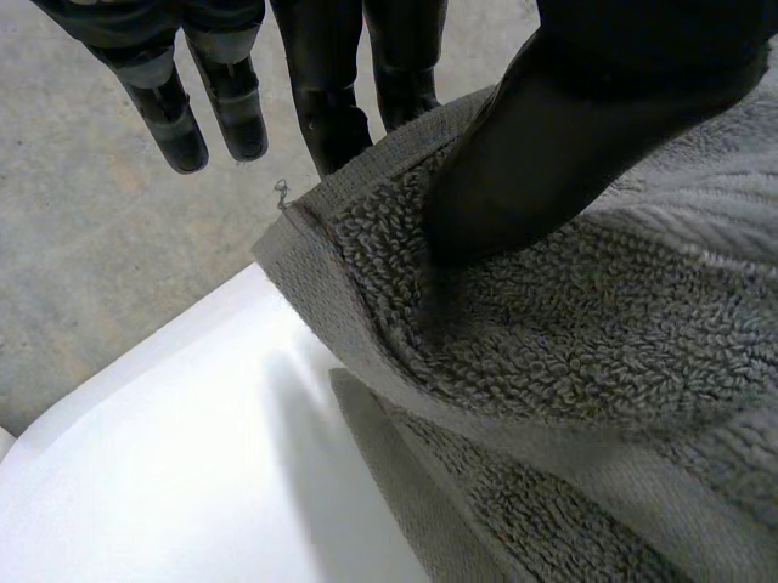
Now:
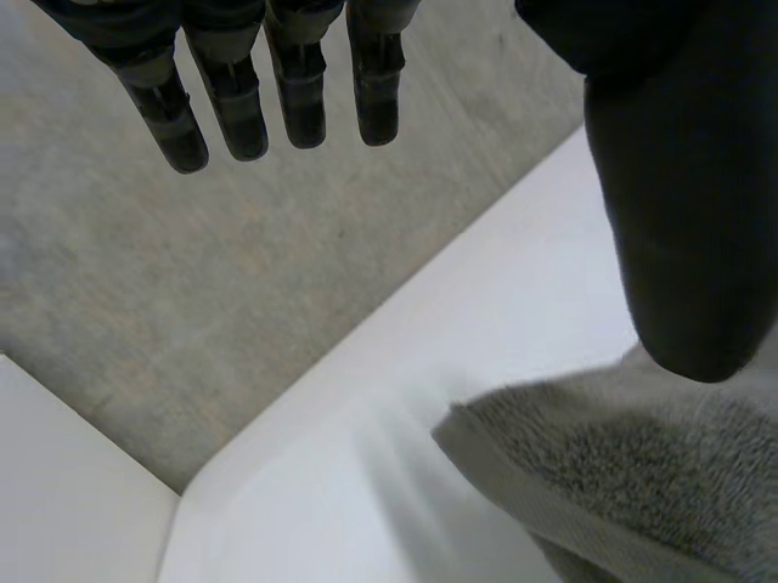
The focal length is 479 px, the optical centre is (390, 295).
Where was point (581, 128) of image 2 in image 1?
[507, 39]
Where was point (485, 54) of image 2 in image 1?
out of view
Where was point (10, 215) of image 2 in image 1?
out of view
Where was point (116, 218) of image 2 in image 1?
out of view
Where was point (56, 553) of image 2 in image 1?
out of view
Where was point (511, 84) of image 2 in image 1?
out of view
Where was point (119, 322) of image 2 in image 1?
out of view
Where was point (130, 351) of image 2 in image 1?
out of view
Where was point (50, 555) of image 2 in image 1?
out of view
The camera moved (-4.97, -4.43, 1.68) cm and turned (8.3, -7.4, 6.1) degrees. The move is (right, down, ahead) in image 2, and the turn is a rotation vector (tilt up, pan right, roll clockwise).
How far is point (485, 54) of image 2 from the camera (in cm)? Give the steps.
In image 1: out of view, so can't triangulate
Depth by eye ≈ 59.2 cm
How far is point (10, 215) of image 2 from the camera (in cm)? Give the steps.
In image 1: out of view, so can't triangulate
Depth by eye ≈ 49.2 cm
